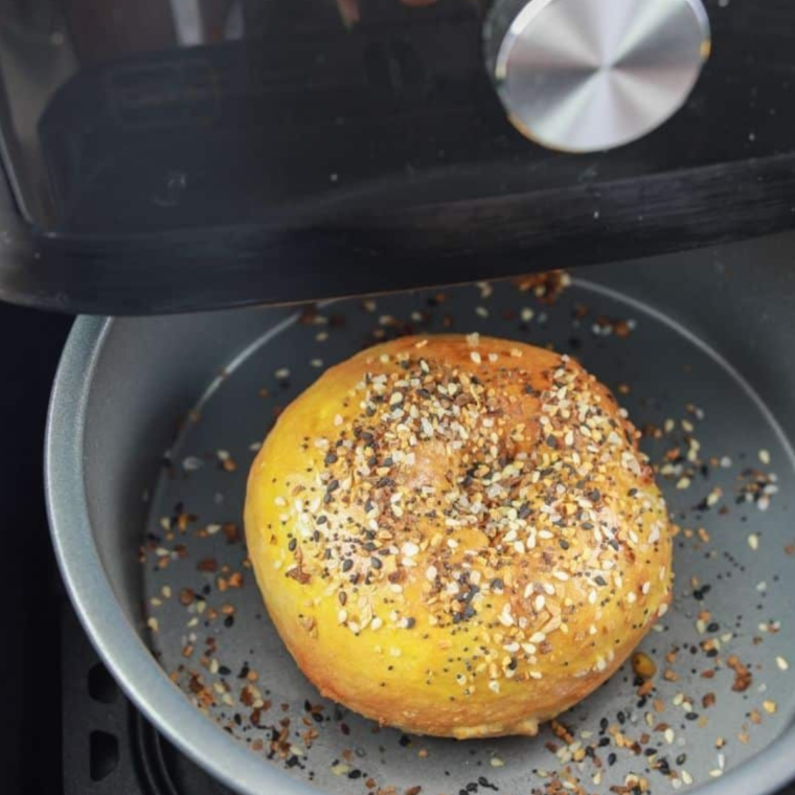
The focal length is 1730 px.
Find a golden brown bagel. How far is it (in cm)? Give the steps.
Location: (459, 536)
Edge pixels: (252, 473), (669, 598)
Apparent span = √((669 − 252)² + (598 − 473)²) = 435 px
Actual span ≈ 10.3 cm
Depth = focal length × actual span / apparent span = 1730 × 10.3 / 435 = 41.0 cm
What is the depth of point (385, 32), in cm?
32.6
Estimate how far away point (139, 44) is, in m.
0.32
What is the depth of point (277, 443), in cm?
42.4
